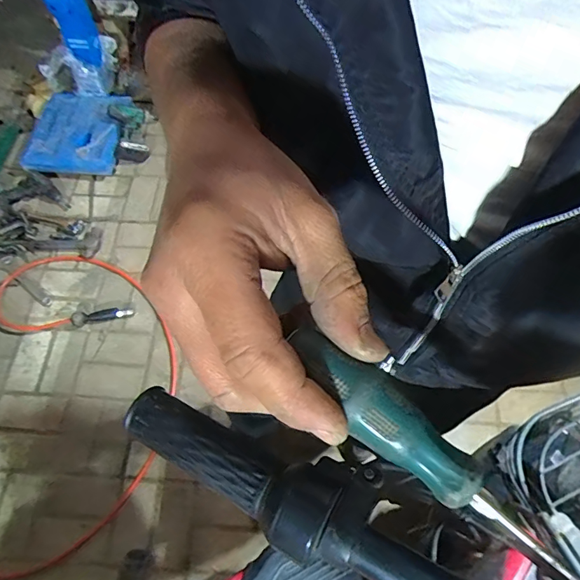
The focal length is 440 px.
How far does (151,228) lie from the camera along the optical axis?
1.40 m

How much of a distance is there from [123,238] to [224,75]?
1178 mm

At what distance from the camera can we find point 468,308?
30.5cm

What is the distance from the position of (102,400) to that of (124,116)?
36.41 inches

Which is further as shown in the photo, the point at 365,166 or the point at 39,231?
the point at 39,231

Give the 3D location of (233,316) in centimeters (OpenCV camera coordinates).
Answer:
(-1.7, 0.8, 13.2)

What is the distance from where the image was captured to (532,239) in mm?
233

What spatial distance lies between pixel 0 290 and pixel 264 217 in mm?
1338

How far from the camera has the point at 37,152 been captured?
4.385 ft

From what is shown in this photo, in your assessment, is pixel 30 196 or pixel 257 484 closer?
pixel 257 484

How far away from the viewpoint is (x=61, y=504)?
3.440 ft

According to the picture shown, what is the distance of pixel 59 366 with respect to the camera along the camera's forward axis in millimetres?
1171

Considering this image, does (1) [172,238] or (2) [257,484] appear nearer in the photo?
(1) [172,238]

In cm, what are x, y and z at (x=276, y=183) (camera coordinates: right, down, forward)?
(-0.5, -3.8, 15.7)

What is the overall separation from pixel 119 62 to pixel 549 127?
177.0 cm

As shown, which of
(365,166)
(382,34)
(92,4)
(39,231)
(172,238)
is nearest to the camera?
(172,238)

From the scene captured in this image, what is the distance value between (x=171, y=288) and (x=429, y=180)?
19.1cm

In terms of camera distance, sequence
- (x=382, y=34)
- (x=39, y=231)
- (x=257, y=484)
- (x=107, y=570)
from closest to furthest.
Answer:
(x=382, y=34) → (x=257, y=484) → (x=107, y=570) → (x=39, y=231)

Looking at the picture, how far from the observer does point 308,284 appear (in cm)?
15.9

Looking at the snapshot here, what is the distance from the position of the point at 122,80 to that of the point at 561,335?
5.662ft

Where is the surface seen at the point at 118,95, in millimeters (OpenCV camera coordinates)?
(-603, -686, 1539)

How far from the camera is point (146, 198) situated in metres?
1.41

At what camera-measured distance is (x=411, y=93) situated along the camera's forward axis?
22.6cm
